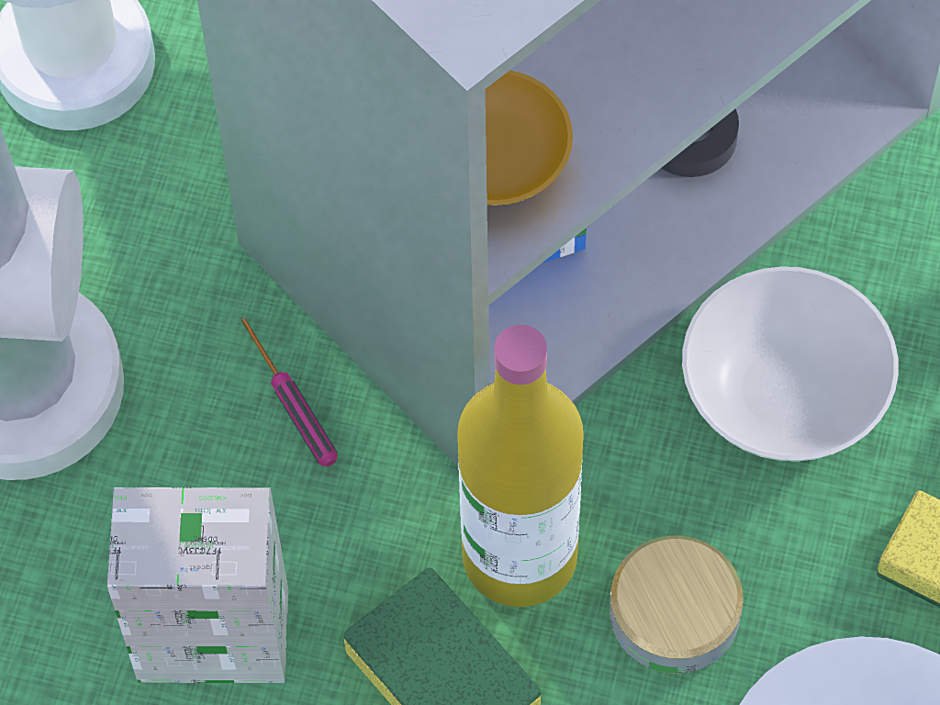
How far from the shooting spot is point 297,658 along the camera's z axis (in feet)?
6.430

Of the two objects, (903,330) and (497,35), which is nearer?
(497,35)

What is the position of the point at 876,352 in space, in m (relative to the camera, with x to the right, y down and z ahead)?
(0.272, 0.000, 2.022)

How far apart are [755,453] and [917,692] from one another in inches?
7.31

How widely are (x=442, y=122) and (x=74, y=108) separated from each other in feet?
1.823

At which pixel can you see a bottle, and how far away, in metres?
[520,477], 1.801 metres

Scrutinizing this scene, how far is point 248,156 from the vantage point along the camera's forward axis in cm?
194.7

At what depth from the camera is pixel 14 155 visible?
83.93 inches

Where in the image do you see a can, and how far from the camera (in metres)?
(676,604), 1.936 metres

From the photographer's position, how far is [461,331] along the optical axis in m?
1.828

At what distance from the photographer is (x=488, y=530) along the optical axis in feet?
6.148

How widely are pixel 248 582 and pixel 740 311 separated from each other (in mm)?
428

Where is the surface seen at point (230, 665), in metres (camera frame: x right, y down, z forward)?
(-0.152, 0.199, 1.923)

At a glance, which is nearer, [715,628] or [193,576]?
[193,576]

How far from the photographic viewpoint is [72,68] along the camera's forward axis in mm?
2108

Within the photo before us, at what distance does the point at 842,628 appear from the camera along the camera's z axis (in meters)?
1.964

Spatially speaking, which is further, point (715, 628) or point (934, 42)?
point (934, 42)

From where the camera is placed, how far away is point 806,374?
6.701 feet

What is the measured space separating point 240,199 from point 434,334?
219 millimetres
